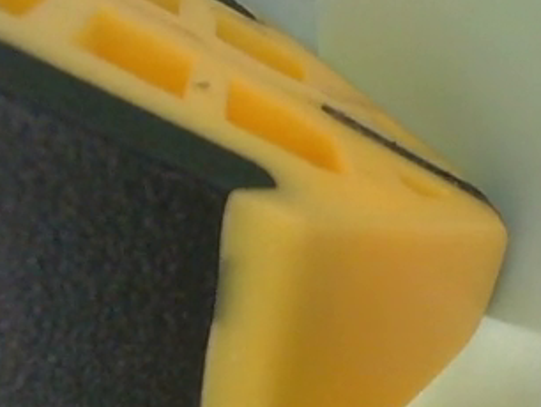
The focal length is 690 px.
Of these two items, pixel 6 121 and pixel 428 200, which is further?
pixel 428 200

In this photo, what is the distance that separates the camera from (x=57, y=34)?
0.149 ft

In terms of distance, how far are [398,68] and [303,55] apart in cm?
1.1

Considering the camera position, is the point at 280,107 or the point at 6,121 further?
the point at 280,107

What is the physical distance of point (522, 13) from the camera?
0.067 meters

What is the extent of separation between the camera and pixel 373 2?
79mm

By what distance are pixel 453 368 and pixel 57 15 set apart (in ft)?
0.189

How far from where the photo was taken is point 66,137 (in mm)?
37

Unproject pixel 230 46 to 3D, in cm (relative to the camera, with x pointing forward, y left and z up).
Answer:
(6.5, 0.3, 1.4)

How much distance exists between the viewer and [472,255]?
0.199 feet

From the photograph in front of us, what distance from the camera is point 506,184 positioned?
0.234 ft

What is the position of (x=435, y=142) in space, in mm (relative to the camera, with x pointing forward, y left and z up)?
(76, -19, 7)

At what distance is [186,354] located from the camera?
44mm

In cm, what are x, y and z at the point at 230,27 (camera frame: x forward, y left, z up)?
(7.3, 0.4, 1.8)

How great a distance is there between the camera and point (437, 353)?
0.063 metres

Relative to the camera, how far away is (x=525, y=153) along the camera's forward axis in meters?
0.069

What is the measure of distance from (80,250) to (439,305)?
0.032 metres
